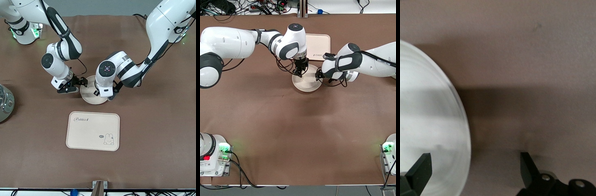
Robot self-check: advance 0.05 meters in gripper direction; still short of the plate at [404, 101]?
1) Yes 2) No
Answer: 2) No
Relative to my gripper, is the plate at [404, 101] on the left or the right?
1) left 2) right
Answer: 1) left
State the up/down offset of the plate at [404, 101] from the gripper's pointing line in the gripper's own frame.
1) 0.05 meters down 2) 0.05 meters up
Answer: 2) 0.05 meters up
